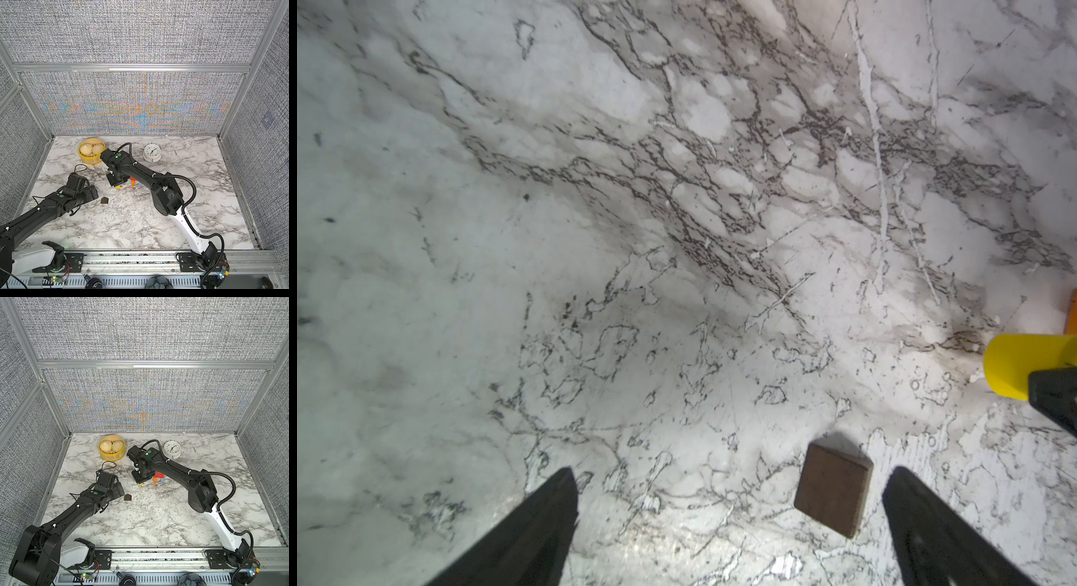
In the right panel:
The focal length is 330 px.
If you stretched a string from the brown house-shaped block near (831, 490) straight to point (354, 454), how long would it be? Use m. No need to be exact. 0.19 metres
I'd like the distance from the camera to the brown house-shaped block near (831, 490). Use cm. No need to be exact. 14 centimetres
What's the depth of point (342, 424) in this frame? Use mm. 135 millimetres
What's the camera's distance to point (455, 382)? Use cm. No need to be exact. 14 centimetres
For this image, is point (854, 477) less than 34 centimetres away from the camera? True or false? true
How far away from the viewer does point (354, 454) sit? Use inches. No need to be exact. 5 inches
